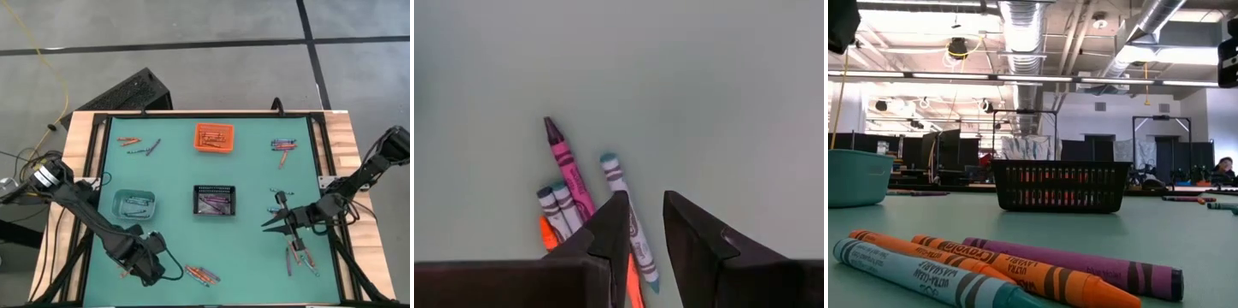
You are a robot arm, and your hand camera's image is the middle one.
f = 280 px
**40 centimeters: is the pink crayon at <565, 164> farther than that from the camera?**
no

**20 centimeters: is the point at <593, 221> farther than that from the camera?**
no

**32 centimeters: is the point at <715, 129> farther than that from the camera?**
no

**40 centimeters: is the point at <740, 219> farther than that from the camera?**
no

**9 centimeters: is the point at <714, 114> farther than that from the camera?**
yes

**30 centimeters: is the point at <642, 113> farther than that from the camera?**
no

